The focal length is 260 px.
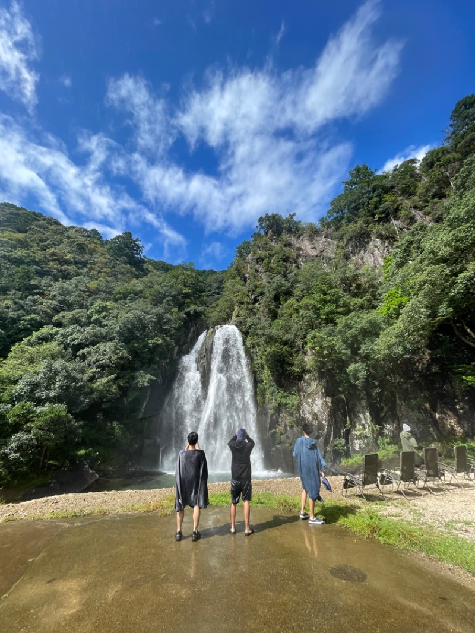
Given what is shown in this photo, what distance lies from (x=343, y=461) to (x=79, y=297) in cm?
2581

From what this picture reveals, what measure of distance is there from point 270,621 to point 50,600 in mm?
2247

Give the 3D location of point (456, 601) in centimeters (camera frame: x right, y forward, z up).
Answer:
(209, 246, -272)

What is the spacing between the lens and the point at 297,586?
2.73 m

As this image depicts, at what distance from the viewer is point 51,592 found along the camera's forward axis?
277cm

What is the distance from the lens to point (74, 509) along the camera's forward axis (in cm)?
605

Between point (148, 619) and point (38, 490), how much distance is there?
1240 cm

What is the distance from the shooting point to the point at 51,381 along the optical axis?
13.1 metres

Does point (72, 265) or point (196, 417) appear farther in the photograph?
point (72, 265)

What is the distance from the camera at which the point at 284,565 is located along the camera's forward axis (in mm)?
3125

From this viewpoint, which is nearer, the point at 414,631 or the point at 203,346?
the point at 414,631

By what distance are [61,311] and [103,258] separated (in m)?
21.0

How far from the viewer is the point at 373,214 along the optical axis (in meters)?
32.4

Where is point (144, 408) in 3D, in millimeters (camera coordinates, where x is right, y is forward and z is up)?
(-7722, 21469, -7623)

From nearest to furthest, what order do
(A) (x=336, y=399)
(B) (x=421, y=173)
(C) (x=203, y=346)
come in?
(A) (x=336, y=399)
(C) (x=203, y=346)
(B) (x=421, y=173)

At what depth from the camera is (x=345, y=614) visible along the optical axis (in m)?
2.29

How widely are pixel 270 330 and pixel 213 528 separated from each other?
15.9 meters

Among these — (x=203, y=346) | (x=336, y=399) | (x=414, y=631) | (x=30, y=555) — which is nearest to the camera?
(x=414, y=631)

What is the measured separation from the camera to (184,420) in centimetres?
2108

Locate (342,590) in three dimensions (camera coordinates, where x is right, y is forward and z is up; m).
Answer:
(1.07, 2.62, -2.78)

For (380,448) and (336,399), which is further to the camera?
(336,399)

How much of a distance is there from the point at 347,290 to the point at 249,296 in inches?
465

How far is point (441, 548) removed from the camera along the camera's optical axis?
3.44m
